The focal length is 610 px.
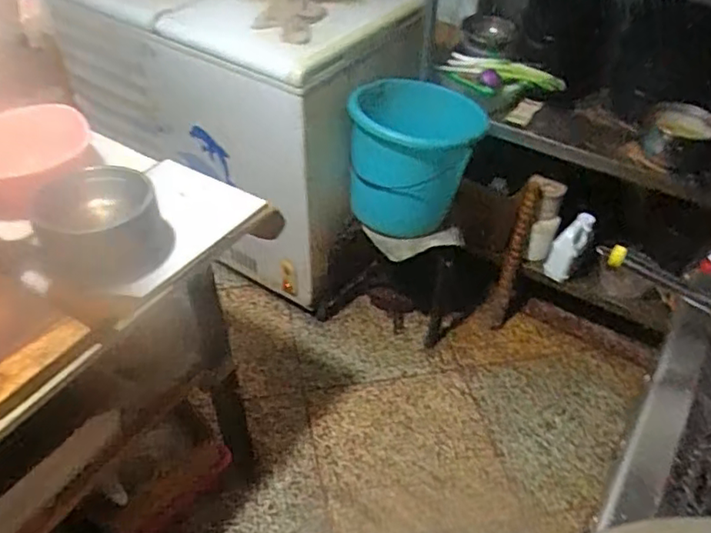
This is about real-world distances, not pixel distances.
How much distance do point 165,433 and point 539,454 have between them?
0.956 meters

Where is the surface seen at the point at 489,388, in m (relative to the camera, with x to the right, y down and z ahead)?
(0.385, 0.351, 1.762)

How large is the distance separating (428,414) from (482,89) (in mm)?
889

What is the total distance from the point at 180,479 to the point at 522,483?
0.855 metres

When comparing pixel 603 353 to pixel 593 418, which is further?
pixel 603 353

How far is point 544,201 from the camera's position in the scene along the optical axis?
171.3cm

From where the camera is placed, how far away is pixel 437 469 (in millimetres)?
1572

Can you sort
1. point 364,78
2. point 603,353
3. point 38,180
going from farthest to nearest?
point 603,353 → point 364,78 → point 38,180

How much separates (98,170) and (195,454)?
64.5 centimetres

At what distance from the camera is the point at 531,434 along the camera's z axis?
164.0cm

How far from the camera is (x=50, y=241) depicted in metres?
1.124

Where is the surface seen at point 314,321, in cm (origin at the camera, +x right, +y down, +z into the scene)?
(-13.0, 17.3, 194.0)

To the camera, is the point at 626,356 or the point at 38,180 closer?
the point at 38,180

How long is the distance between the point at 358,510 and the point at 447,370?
498 mm

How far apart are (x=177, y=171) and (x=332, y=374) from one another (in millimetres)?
809

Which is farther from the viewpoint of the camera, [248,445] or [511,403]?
[511,403]

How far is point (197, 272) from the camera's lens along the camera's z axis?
111.5 centimetres

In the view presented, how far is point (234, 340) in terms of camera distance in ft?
6.207

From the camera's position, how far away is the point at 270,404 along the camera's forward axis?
1.688 meters

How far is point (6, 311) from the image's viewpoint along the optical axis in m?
0.949

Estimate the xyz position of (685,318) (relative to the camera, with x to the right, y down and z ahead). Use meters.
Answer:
(0.473, 0.075, 0.876)

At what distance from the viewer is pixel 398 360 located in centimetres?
182.8

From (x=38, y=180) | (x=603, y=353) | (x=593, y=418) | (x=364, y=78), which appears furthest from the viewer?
(x=603, y=353)
